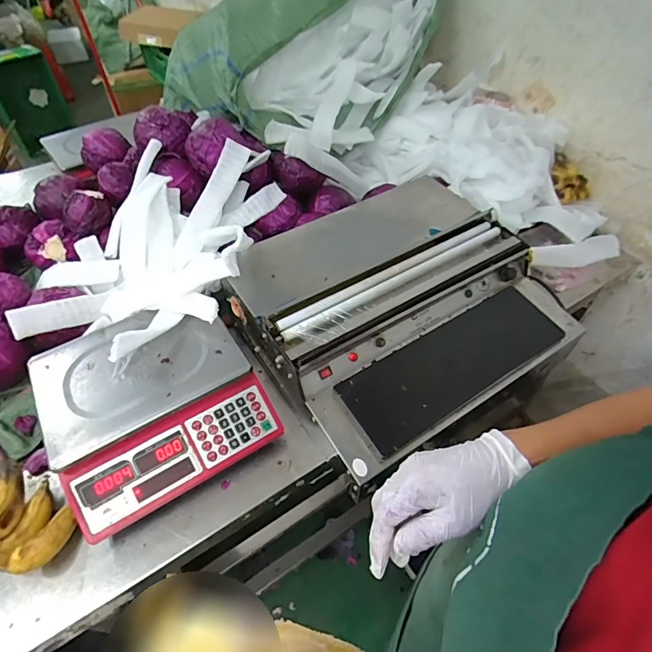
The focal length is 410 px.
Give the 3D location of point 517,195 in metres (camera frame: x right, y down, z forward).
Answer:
(0.374, -0.256, 0.805)

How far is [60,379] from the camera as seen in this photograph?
2.039ft

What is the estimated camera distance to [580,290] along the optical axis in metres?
0.83

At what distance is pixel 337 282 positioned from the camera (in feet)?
2.16

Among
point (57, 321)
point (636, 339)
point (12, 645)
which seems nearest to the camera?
point (12, 645)

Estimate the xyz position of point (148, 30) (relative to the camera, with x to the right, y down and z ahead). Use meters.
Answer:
(-0.698, -1.162, 1.618)

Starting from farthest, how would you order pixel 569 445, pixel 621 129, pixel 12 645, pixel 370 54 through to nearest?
pixel 370 54, pixel 621 129, pixel 12 645, pixel 569 445

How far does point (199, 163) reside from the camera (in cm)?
82.8

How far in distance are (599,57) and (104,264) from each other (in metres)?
0.98

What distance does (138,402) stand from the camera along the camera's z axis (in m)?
0.59

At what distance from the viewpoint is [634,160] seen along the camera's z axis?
0.80 meters

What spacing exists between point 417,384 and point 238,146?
22.28 inches

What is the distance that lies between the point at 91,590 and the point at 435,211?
2.559 ft

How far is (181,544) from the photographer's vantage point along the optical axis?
0.57m

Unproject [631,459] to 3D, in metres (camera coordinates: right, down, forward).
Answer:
(0.197, 0.086, 0.265)

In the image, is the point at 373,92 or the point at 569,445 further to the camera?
the point at 373,92

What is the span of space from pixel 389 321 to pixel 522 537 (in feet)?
1.28

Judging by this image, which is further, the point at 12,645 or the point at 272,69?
the point at 272,69

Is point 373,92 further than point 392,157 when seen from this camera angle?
No

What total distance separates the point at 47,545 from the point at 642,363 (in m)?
1.23

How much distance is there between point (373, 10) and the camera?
774 mm

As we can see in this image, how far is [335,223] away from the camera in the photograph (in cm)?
74.6

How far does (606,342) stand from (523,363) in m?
0.56
